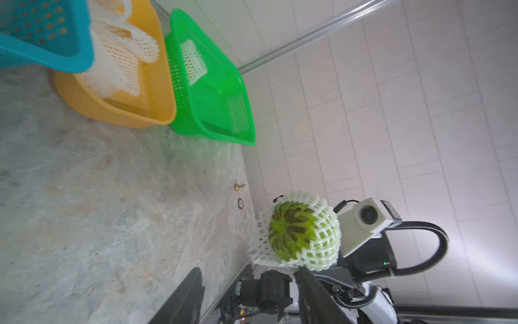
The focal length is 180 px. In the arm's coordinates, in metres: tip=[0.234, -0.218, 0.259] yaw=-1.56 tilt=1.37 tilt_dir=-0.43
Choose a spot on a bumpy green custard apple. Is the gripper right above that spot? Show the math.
Bumpy green custard apple: at (292, 223)
Spot straight below the gripper: (34, 289)
Error right in the picture ≈ 0.086 m
Error up in the picture ≈ 0.052 m
Picture right, in the arm's axes = (cos(yaw), sin(yaw)) = (cos(-1.56), sin(-1.56)) = (0.011, -1.000)
Picture up, in the arm's axes = (-sin(yaw), cos(yaw)) = (1.000, 0.011)
Move = error right * picture right + error up * picture up = 0.086 * (0.011, -1.000) + 0.052 * (1.000, 0.011) = (0.053, -0.085) m
Goal = tip + move = (0.234, -0.218) + (0.053, -0.085) = (0.287, -0.303) m
Length of the move = sqrt(0.053^2 + (-0.085)^2) = 0.100 m
Lined up (within 0.02 m)? 0.100 >= 0.02, so no
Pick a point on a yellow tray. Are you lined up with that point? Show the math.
Yellow tray: at (150, 109)
Spot straight below the gripper: (34, 289)
Error right in the picture ≈ 0.016 m
Error up in the picture ≈ 0.275 m
Picture right, in the arm's axes = (cos(yaw), sin(yaw)) = (cos(-1.56), sin(-1.56)) = (0.011, -1.000)
Picture up, in the arm's axes = (-sin(yaw), cos(yaw)) = (1.000, 0.011)
Move = error right * picture right + error up * picture up = 0.016 * (0.011, -1.000) + 0.275 * (1.000, 0.011) = (0.275, -0.013) m
Goal = tip + move = (0.234, -0.218) + (0.275, -0.013) = (0.509, -0.231) m
Length of the move = sqrt(0.275^2 + (-0.013)^2) = 0.275 m
Lined up (within 0.02 m)? 0.275 >= 0.02, so no
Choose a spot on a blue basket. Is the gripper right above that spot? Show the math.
Blue basket: at (44, 27)
Spot straight below the gripper: (34, 289)
Error right in the picture ≈ -0.124 m (as if seen from straight overhead; perspective puts the point's pixel right of the landing spot)
Error up in the picture ≈ 0.201 m
Picture right, in the arm's axes = (cos(yaw), sin(yaw)) = (cos(-1.56), sin(-1.56)) = (0.011, -1.000)
Picture up, in the arm's axes = (-sin(yaw), cos(yaw)) = (1.000, 0.011)
Move = error right * picture right + error up * picture up = -0.124 * (0.011, -1.000) + 0.201 * (1.000, 0.011) = (0.200, 0.126) m
Goal = tip + move = (0.234, -0.218) + (0.200, 0.126) = (0.434, -0.092) m
Length of the move = sqrt(0.200^2 + 0.126^2) = 0.236 m
Lined up (within 0.02 m)? 0.236 >= 0.02, so no
